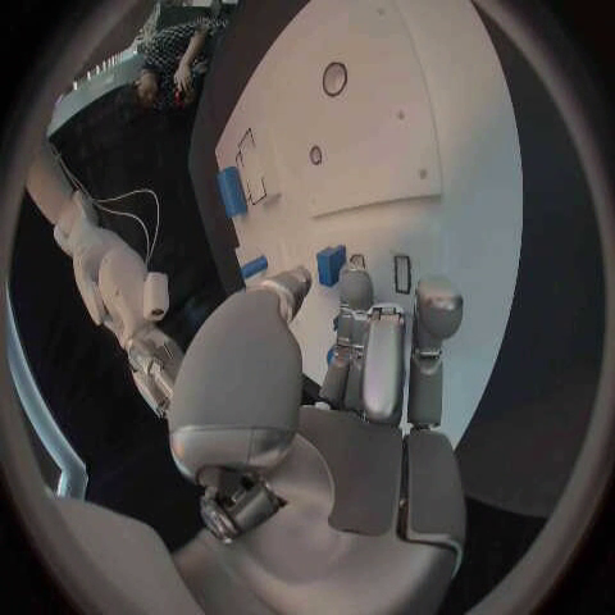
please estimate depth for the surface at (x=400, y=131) 7.7cm
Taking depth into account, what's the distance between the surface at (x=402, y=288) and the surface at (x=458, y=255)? 4.4cm
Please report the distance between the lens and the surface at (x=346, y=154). 10.6cm
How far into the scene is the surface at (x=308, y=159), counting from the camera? 12.8cm
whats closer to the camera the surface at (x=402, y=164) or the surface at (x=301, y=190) the surface at (x=402, y=164)
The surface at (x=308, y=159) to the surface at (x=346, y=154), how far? 3.8cm
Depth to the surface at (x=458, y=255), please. 8.5cm
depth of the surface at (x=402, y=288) 11.7cm
